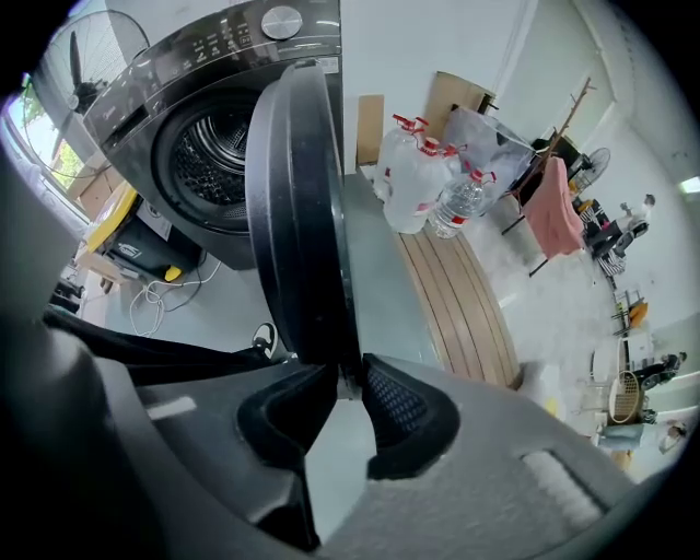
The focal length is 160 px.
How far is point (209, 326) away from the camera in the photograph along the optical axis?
0.652 metres

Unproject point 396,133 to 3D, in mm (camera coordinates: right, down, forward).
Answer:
(240, -739, 696)

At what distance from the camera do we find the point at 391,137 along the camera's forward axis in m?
0.717

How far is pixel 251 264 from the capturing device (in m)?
0.733

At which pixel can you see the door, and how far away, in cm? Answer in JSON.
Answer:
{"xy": [290, 208], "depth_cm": 6.3}

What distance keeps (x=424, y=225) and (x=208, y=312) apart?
136.7 centimetres

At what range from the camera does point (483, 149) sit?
28.10 inches

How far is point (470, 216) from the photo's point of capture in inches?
33.93

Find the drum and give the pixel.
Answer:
[212, 163]

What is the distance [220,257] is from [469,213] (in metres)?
1.349

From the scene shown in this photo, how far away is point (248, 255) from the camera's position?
67.0 centimetres

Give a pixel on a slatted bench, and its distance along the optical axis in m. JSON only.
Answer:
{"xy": [459, 295], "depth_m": 0.860}

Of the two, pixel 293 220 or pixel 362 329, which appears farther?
pixel 362 329

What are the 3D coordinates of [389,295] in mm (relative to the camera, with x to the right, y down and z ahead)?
(180, 95, 741)

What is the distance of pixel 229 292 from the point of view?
72.3 cm

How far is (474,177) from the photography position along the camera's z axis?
703 millimetres

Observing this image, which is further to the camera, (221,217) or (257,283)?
(257,283)

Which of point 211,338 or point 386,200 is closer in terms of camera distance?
point 211,338

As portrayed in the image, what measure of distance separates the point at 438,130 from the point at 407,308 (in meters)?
1.375

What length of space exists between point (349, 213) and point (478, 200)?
0.762 meters
